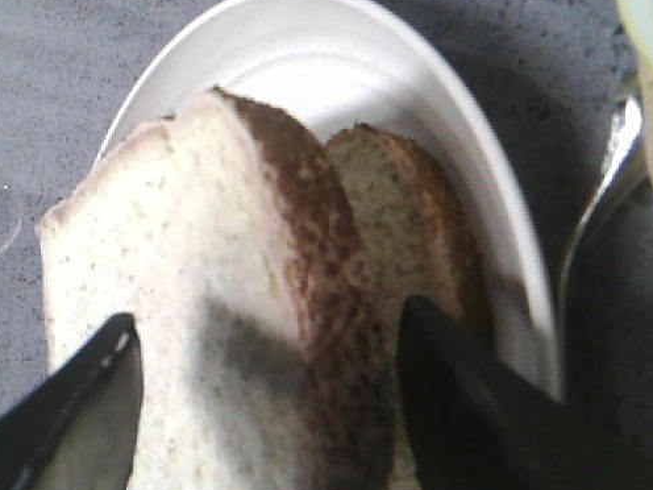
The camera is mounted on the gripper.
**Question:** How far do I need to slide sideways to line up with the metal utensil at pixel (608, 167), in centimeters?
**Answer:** 6.0 centimeters right.

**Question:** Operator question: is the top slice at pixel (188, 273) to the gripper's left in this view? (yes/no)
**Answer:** Yes.

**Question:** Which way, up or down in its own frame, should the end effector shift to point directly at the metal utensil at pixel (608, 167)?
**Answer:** Up.

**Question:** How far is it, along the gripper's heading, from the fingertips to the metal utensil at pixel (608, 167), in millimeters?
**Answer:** About 14 millimeters.

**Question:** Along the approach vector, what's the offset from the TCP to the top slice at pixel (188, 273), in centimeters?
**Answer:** About 1.7 centimeters.

